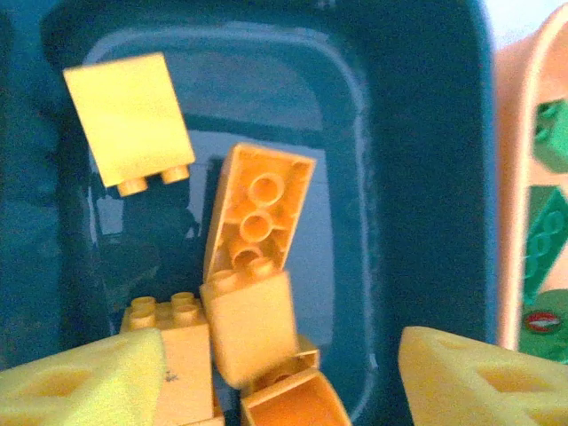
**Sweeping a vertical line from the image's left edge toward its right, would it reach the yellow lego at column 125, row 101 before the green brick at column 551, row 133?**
yes

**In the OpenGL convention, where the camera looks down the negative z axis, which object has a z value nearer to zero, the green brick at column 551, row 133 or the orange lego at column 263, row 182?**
the orange lego

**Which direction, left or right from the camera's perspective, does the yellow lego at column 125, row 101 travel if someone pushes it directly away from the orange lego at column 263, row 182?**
left

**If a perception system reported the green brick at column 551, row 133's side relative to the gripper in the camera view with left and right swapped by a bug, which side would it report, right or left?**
left

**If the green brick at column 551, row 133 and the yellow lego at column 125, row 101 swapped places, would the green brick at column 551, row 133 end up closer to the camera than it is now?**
yes

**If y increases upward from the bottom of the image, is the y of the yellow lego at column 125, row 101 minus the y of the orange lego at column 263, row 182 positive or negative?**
positive

